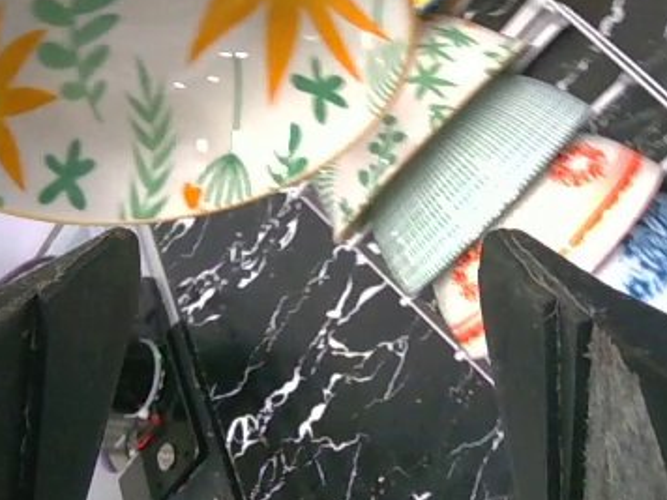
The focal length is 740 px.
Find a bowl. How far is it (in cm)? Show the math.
Position in the image: (504, 139)
Edge pixels: (385, 259), (555, 88)
Span in the image = √((555 − 385)² + (259 − 88)²) = 241 px
True span ≈ 9.7 cm
Distance from the camera = focal length × true span ÷ span in the image = 740 × 9.7 ÷ 241 = 29.8 cm
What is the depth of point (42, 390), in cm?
9.9
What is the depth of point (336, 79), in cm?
19.7
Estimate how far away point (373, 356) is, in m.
0.474
